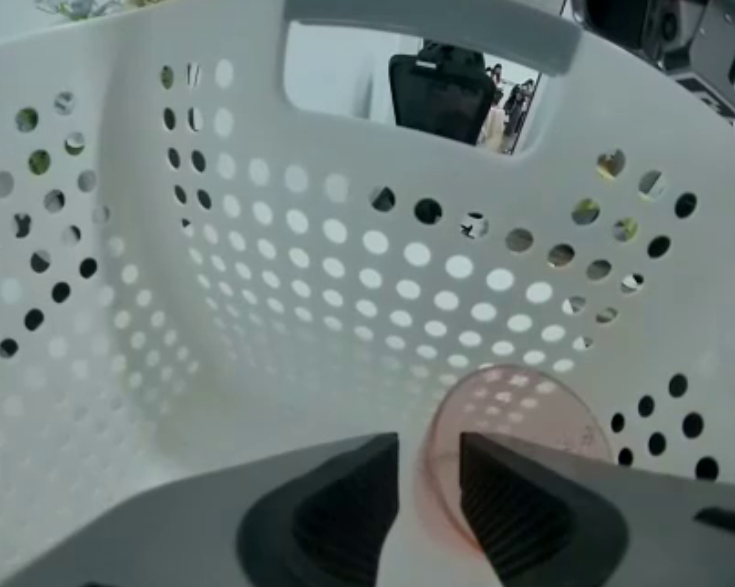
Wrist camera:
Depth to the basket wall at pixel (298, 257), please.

About 11.5 centimetres.

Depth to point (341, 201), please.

About 9.4 centimetres.

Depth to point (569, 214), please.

About 6.8 centimetres.

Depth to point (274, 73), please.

About 7.4 centimetres.

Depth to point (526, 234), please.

About 7.8 centimetres.

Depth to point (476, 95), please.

About 68.2 centimetres.

